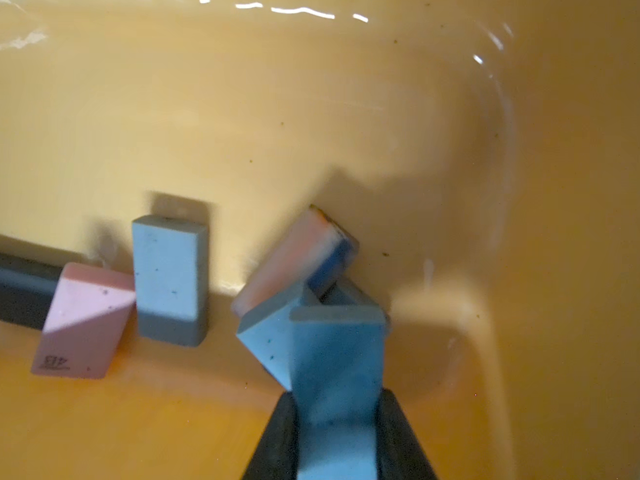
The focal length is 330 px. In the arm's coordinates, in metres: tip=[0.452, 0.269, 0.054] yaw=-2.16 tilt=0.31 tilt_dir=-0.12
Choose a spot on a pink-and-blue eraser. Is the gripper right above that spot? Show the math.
Pink-and-blue eraser: pixel (295, 258)
Going straight down, the gripper lands at: (329, 402)
Offset right in the picture ≈ -0.014 m
Offset up in the picture ≈ 0.034 m
Picture right, in the arm's axes = (cos(yaw), sin(yaw)) = (cos(-2.16), sin(-2.16)) = (-0.556, -0.831)
Picture up, in the arm's axes = (-sin(yaw), cos(yaw)) = (0.831, -0.556)
Move = offset right · picture right + offset up · picture up = -0.014 · (-0.556, -0.831) + 0.034 · (0.831, -0.556) = (0.036, -0.007) m
Target = tip + move = (0.452, 0.269) + (0.036, -0.007) = (0.488, 0.262) m
Distance to move = √(0.036² + (-0.007)²) = 0.037 m
Lined up (within 0.02 m)? 0.037 ≥ 0.02, so no
